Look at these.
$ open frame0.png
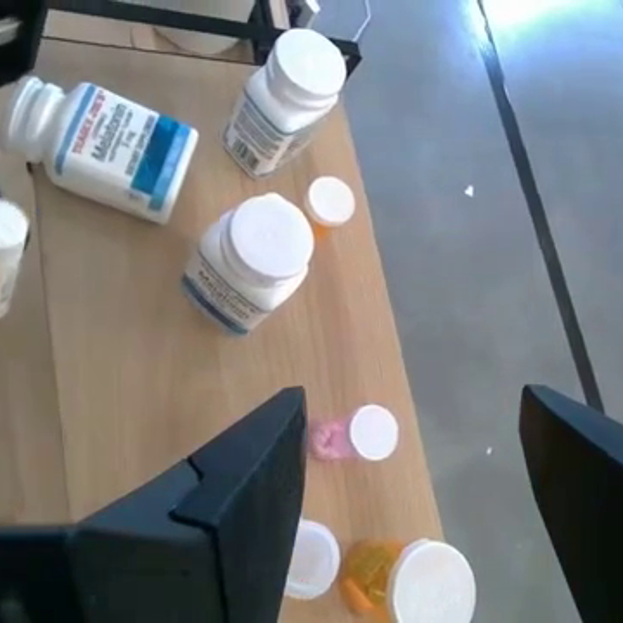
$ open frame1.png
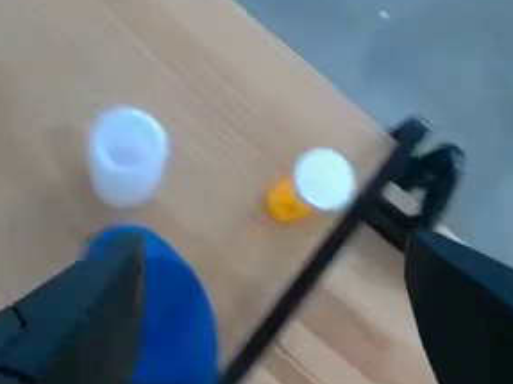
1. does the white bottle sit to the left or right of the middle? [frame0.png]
left
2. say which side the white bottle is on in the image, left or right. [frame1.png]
left
